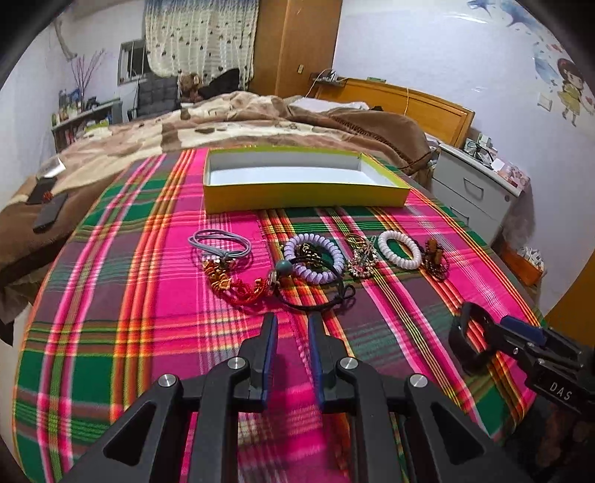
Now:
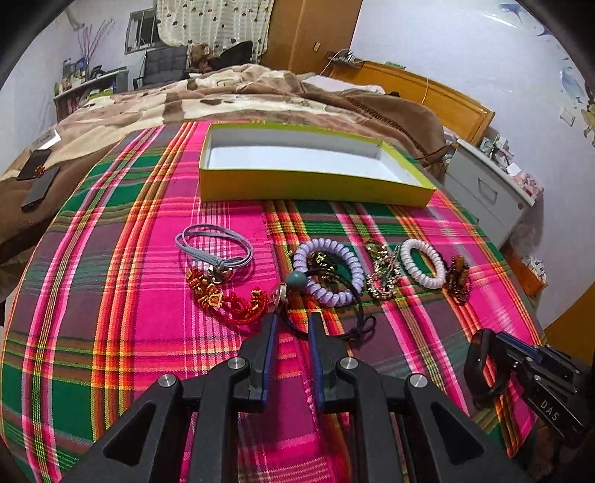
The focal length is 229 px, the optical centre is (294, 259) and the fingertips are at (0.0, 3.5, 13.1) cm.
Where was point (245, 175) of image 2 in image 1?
[242, 190]
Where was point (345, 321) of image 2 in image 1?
[329, 295]
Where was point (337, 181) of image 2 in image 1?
[322, 190]
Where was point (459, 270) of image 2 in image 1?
[433, 251]
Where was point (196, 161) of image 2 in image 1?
[199, 183]
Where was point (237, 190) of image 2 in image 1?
[236, 203]
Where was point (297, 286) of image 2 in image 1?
[285, 270]
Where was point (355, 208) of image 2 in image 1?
[337, 211]
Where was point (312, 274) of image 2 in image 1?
[299, 260]
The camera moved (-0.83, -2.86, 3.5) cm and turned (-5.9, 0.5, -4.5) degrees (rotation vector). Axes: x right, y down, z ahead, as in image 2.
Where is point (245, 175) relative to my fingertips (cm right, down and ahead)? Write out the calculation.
Same point in image 1: (242, 190)
Lens distortion: small
Without the rotation = (242, 190) rotated by (5.9, -0.5, 4.5) degrees = (245, 159)
Parallax in y = 159 − 175 = -16 px
Pixels from centre = 159 − 259 = -100 px
Depth = (focal length × move down − pixels from centre × move ahead) / parallax = (229 × (-2.86) − (-100) × 3.5) / (-16) = (-654.94 − (-350)) / (-16) = -304.94 / (-16) = 19.1 cm
Right of the camera ≈ -4.4 cm
Down from the camera ≈ -7.5 cm
Offset = (right, down, depth) − fingertips = (-4.4, -7.5, 19.1) − (0.0, 3.5, 13.1) = (-4.4, -11.0, 6.0) cm
Between the fingers? no
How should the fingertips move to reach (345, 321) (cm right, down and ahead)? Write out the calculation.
Same point in image 1: (329, 295)
Lens distortion: small
Without the rotation = (329, 295) rotated by (5.9, -0.5, 4.5) degrees = (325, 274)
Parallax in y = 274 − 321 = -47 px
Pixels from centre = 274 − 259 = 15 px
Depth = (focal length × move down − pixels from centre × move ahead) / parallax = (229 × (-2.86) − 15 × 3.5) / (-47) = (-654.94 − 52.5) / (-47) = -707.44 / (-47) = 15.1 cm
Right of the camera ≈ 3.5 cm
Down from the camera ≈ 4.3 cm
Offset = (right, down, depth) − fingertips = (3.5, 4.3, 15.1) − (0.0, 3.5, 13.1) = (3.5, 0.8, 2.0) cm
Between the fingers? no
